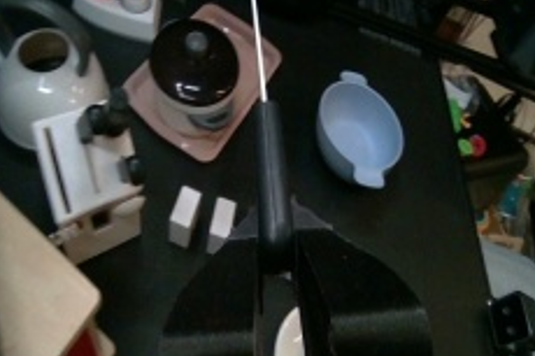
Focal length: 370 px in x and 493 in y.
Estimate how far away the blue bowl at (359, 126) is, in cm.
50.1
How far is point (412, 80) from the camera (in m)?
0.624
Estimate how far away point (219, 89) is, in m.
0.426
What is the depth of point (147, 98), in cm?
47.1
